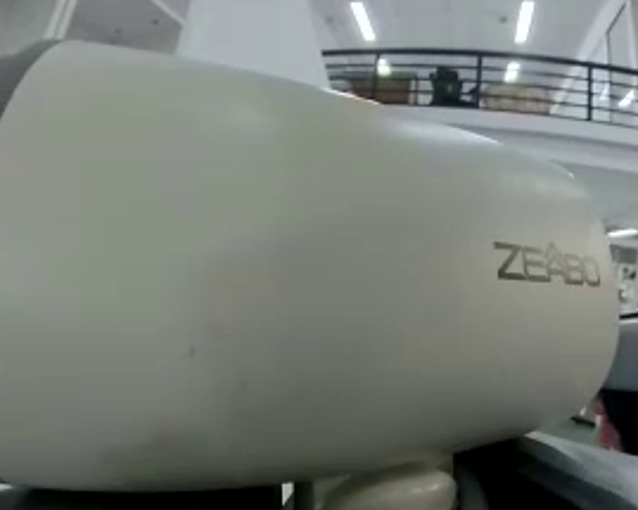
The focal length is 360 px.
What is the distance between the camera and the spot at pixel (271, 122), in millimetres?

That's 65 millimetres.

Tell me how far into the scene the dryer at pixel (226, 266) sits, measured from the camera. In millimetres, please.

Depth: 57 millimetres.

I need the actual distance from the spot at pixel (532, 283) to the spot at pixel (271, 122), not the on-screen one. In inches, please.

Looks like 2.6 inches.

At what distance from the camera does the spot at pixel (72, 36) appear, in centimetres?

The spot at pixel (72, 36) sits about 68.6 centimetres away.

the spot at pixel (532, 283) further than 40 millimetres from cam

Yes.

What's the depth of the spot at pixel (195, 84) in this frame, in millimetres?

Depth: 64 millimetres.

